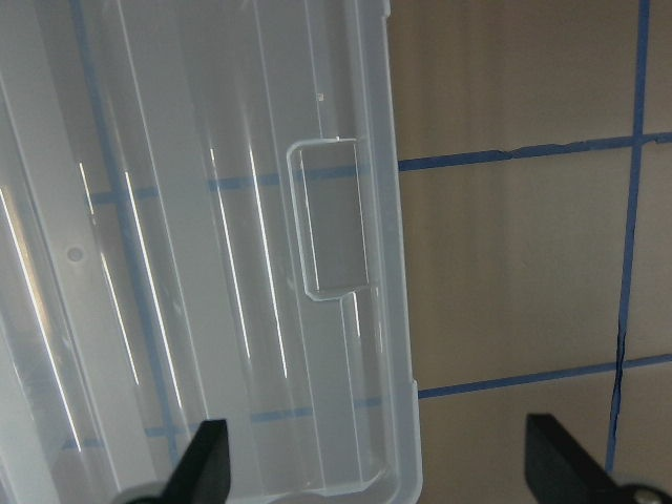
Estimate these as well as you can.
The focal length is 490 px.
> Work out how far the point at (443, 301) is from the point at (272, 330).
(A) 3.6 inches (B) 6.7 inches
(B) 6.7 inches
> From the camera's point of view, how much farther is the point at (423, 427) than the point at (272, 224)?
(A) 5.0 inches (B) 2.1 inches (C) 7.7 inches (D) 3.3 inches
(D) 3.3 inches
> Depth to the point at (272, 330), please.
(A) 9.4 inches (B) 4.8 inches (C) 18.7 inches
(C) 18.7 inches
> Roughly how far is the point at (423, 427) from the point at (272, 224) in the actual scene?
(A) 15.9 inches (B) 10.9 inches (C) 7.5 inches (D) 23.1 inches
(B) 10.9 inches
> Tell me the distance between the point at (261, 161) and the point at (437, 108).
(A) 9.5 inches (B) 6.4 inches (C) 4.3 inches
(B) 6.4 inches
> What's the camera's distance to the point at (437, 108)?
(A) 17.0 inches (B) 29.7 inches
(A) 17.0 inches
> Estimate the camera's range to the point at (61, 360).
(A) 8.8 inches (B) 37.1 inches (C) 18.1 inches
(C) 18.1 inches
